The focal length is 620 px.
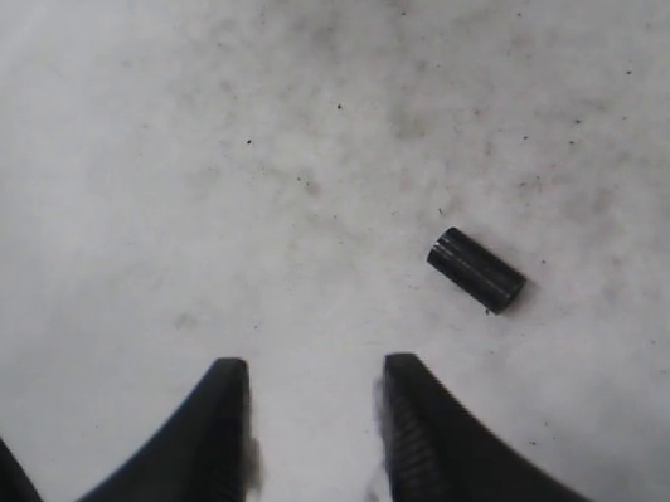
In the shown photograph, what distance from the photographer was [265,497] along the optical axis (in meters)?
0.268

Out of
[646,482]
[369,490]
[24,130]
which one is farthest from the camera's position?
[24,130]

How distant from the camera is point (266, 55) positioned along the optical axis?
292 mm

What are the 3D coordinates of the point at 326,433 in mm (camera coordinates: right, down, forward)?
(-4, 76, 262)

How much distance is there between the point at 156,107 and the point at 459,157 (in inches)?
6.17

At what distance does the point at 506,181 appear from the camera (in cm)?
24.7

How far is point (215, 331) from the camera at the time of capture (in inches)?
11.23

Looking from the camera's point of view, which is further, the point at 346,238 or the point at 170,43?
the point at 170,43

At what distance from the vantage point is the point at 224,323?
28.4 centimetres

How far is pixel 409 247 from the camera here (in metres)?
0.258

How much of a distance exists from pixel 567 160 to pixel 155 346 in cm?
20.1

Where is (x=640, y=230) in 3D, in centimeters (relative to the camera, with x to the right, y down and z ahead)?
(11.0, -0.7, 22.9)

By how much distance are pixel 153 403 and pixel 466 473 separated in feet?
0.794

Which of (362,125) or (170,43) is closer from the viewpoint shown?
(362,125)

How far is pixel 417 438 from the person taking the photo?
3.67 inches

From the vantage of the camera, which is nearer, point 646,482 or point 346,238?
point 646,482

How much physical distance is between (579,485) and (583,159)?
0.119 m

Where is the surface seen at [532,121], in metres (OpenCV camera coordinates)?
(0.078, -0.051, 0.246)

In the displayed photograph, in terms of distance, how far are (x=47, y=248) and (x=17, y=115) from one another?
0.270 feet

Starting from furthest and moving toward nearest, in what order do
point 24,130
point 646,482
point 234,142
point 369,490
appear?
1. point 24,130
2. point 234,142
3. point 369,490
4. point 646,482

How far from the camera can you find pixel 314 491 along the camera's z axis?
0.857 feet

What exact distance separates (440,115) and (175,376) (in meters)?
0.169

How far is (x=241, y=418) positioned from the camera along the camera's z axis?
107mm
